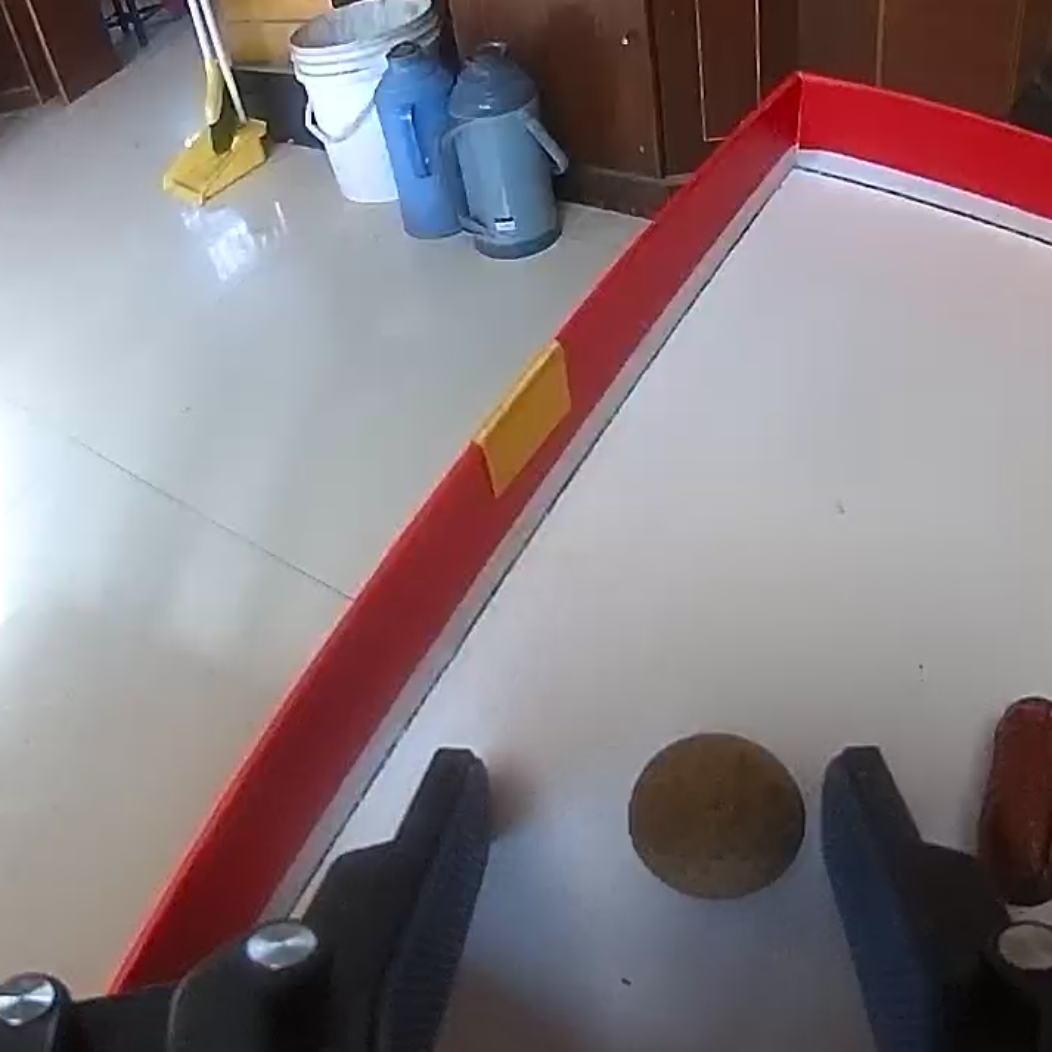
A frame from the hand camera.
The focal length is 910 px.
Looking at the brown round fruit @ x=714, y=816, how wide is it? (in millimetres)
Roughly 23 mm.
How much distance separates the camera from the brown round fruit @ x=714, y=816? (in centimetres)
Maybe 10.8 cm.
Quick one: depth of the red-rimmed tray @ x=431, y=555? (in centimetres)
Depth: 13.1 cm.
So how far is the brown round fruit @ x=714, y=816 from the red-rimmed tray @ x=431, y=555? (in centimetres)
Around 5.6 cm.
